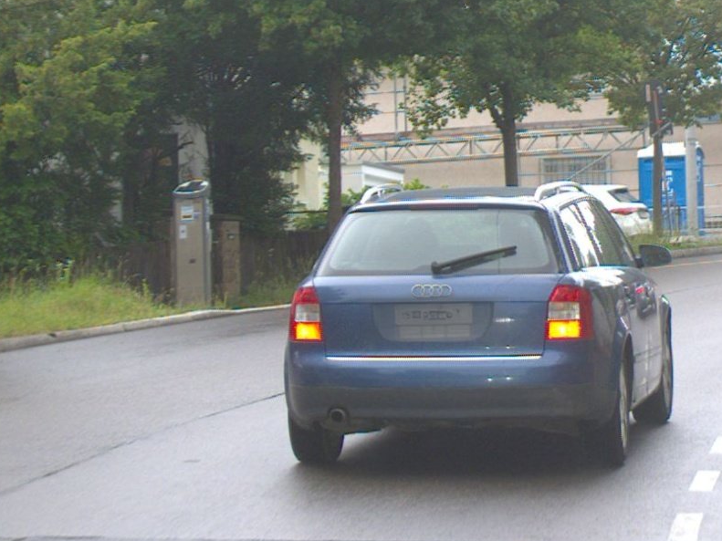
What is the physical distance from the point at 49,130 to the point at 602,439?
23.8m

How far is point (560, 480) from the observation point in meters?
15.2

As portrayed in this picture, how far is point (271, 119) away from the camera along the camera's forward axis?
1650 inches

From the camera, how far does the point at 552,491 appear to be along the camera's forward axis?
14778mm

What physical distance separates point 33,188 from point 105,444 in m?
22.2

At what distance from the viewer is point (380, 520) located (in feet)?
45.2

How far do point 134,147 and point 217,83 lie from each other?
1.66 m

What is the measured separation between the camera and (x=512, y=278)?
14945mm

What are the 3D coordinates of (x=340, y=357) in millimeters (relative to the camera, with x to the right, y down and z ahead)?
(-95, 415, 15036)

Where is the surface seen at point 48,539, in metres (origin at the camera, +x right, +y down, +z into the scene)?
(-1.26, 1.08, 12.68)

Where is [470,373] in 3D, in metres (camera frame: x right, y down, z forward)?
(0.52, 0.48, 14.76)

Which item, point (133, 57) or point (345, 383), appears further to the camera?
point (133, 57)

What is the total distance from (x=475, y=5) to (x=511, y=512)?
25.1 m

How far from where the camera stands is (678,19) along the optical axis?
5120 cm

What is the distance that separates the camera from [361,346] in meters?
15.0

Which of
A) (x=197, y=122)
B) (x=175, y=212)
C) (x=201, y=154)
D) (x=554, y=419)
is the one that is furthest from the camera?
(x=201, y=154)

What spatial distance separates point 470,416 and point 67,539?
108 inches

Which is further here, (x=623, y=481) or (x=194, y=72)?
(x=194, y=72)

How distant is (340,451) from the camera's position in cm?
1582

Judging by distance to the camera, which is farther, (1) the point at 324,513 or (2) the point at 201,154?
(2) the point at 201,154

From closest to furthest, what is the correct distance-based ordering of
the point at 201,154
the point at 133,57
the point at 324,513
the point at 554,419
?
1. the point at 324,513
2. the point at 554,419
3. the point at 133,57
4. the point at 201,154

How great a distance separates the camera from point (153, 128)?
1619 inches

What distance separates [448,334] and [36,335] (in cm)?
1397
